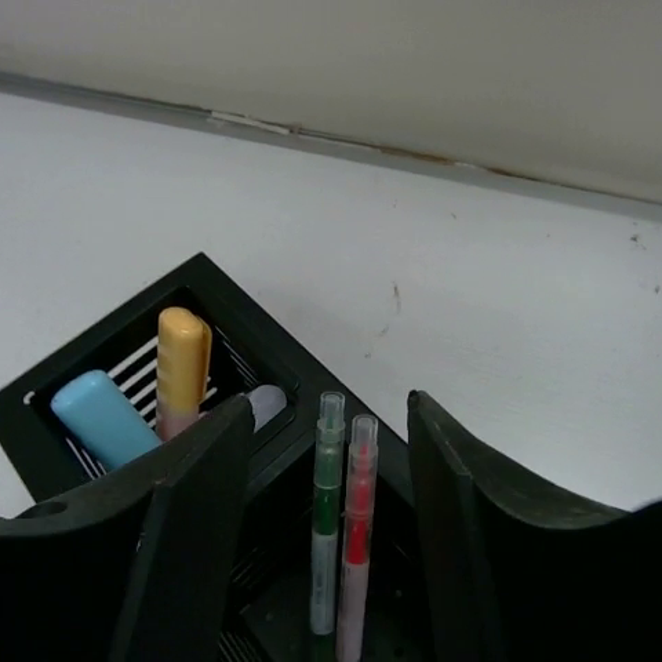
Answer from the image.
If the gripper needs to reach the marker at <90, 406>, does it go right or left from the camera's viewpoint? left
To fix the centring error on the orange-capped highlighter at <185, 337>, should the camera be rotated right or left? left
